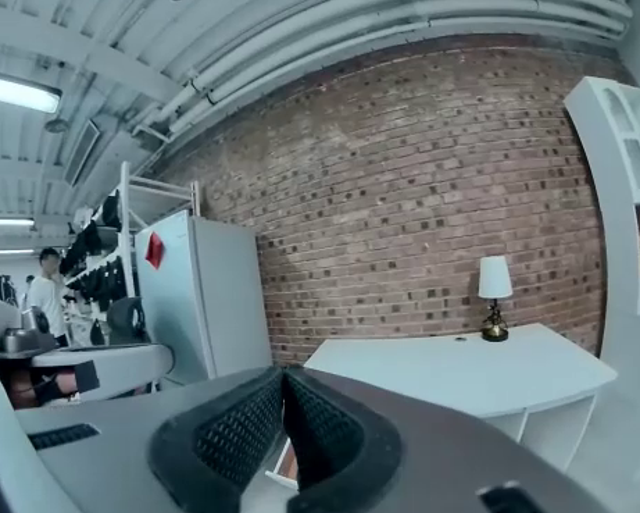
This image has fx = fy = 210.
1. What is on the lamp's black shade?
The lampshade is white, not black, and looks plain.
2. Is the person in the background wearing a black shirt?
No, the shirt is white.
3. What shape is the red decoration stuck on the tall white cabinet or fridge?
Roughly a diamond
4. Determine whether the spot at x=240, y=148 or the desk at pixel x=468, y=364 is closer to the camera. Reply in plain English.
Of the spot at x=240, y=148 and the desk at pixel x=468, y=364, the shallower in depth is the desk at pixel x=468, y=364.
